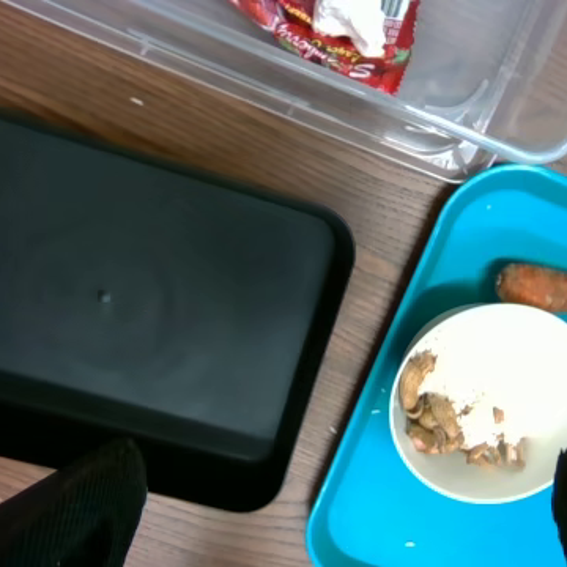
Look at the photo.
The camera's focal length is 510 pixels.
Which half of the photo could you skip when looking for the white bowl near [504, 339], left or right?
left
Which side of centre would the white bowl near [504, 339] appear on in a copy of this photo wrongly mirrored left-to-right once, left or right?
left
